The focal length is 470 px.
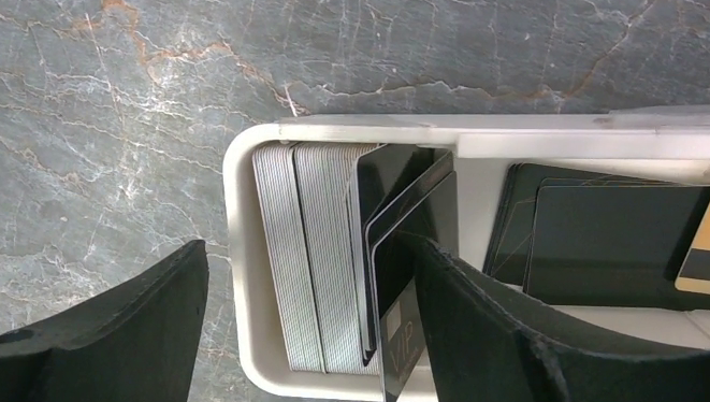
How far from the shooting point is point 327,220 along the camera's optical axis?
15.1cm

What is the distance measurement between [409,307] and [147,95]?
5.59 inches

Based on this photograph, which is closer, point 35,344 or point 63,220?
point 35,344

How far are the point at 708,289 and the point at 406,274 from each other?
0.14m

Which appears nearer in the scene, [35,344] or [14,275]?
[35,344]

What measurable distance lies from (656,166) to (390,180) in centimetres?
12.3

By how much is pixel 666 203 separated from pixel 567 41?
0.07m

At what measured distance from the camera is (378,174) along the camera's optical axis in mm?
128

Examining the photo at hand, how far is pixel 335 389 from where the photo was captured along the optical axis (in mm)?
167

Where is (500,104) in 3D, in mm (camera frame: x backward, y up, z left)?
(-192, 39, -58)

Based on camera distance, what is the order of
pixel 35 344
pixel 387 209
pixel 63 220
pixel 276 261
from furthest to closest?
pixel 63 220 > pixel 276 261 > pixel 387 209 > pixel 35 344

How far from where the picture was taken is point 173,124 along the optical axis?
199mm

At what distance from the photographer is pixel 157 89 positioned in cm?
19.5

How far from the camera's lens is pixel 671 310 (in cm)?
20.6

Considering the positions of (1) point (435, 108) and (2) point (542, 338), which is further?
(1) point (435, 108)

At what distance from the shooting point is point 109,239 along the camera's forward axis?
0.717 ft

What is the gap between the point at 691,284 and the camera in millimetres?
198

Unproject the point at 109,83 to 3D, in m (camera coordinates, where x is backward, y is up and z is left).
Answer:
(-0.195, 0.052, 0.108)

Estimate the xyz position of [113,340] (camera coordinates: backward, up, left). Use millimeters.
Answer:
(-75, -24, 41)

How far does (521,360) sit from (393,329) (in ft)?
0.22

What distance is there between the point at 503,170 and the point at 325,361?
0.10 metres

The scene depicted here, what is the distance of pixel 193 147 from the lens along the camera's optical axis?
20.2 cm

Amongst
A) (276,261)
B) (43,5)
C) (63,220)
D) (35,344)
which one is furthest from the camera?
(63,220)
